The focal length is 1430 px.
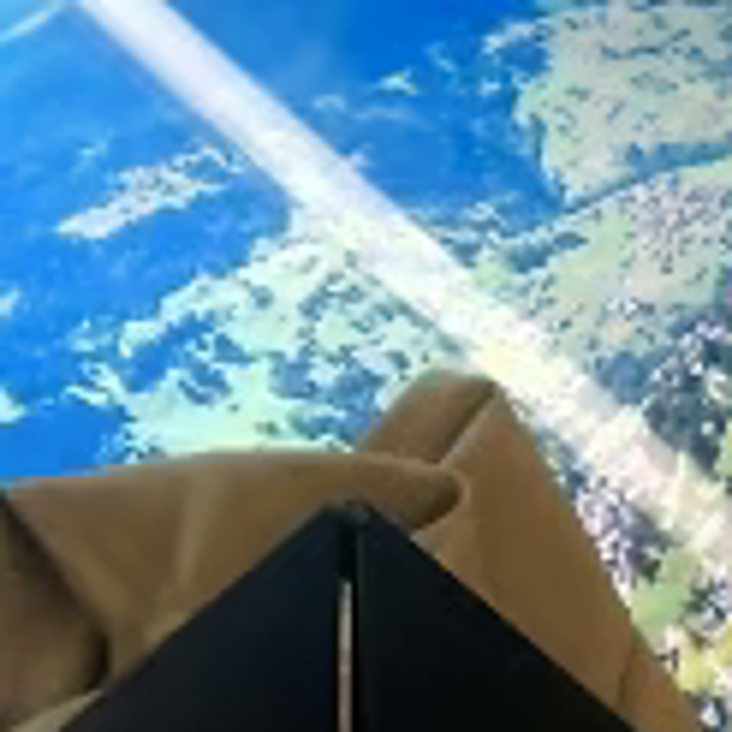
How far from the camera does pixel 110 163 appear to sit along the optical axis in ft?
2.487

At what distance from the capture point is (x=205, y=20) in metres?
0.838

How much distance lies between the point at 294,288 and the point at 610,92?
27.6 centimetres

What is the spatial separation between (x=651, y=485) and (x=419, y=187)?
21.0 cm

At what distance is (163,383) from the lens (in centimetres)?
69.1

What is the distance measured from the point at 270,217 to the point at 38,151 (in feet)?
0.421

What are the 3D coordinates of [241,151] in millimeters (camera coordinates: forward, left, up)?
(787, 69, 119)

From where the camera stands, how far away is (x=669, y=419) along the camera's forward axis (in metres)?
0.763

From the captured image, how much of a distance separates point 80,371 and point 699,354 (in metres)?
0.339

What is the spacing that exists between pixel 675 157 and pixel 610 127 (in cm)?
4.4

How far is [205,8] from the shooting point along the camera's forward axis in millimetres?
844

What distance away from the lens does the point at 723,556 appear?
724mm

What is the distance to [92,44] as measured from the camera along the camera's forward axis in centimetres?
80.3

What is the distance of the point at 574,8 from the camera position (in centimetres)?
93.3

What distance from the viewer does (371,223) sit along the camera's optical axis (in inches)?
30.88

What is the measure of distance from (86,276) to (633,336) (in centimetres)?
29.8

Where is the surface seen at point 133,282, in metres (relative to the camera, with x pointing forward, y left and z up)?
(0.720, 0.117, 0.042)

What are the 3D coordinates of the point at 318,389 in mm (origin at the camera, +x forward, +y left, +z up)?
(714, 24, -12)
